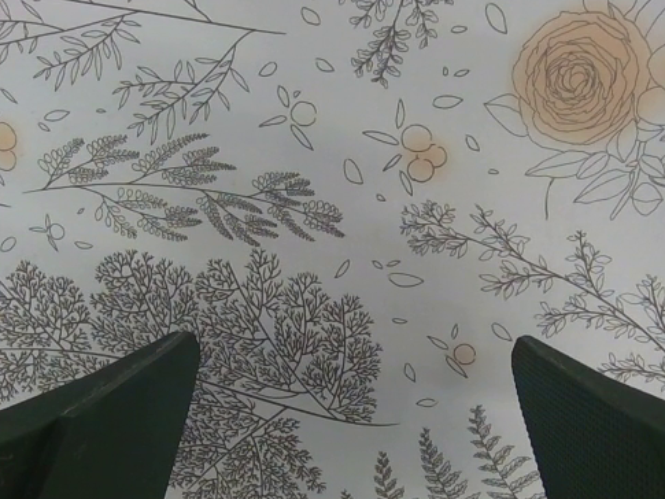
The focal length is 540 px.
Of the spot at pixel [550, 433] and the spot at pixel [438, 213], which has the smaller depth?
The spot at pixel [550, 433].
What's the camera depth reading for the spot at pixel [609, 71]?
15.9 cm.
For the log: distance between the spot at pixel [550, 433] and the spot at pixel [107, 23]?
17.9 cm.
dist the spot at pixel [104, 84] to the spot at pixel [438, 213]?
11.8 cm.
